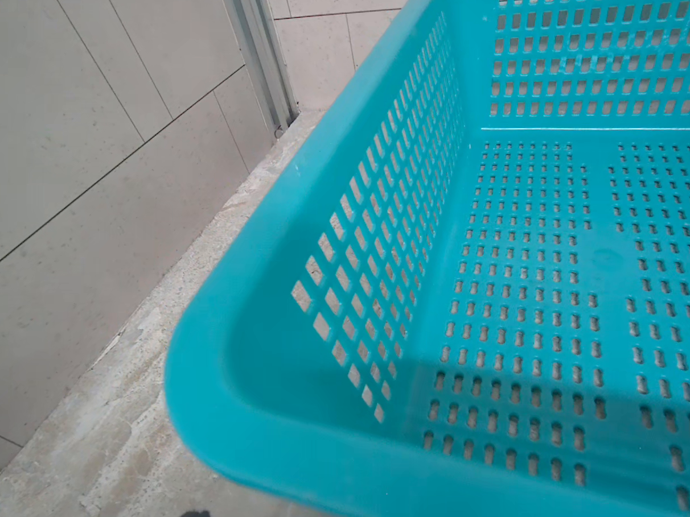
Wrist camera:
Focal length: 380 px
| nearer the camera, the spot at (15, 209) or the spot at (607, 347) | The spot at (607, 347) |
| the spot at (607, 347) distance from the spot at (15, 209) | 330 mm |
| straight-line distance the spot at (76, 98) to the spot at (336, 36) | 256 mm |
| the spot at (565, 248) distance from the spot at (237, 300) | 193 mm |
| camera-to-spot at (565, 248) distance | 211 mm |
